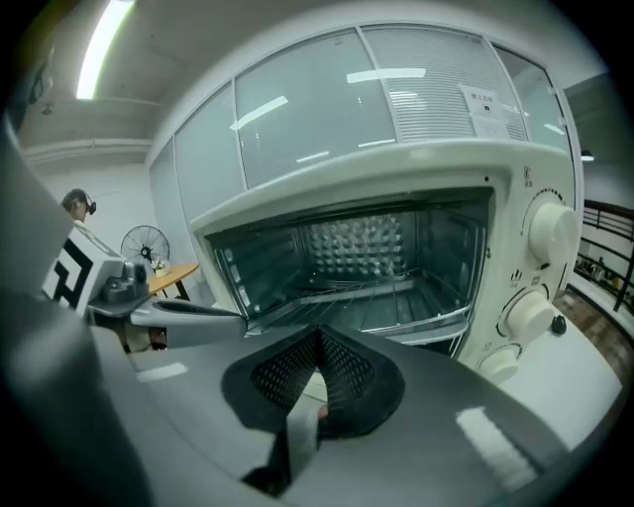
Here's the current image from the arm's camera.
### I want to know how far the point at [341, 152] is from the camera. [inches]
29.9 in

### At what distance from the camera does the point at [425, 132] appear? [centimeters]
57.8 cm

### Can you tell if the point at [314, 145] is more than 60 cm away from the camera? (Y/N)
Y

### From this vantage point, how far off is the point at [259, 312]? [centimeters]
26.7 cm

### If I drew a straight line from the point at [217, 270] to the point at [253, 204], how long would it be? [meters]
0.155 m

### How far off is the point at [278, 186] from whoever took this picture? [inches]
3.9 in

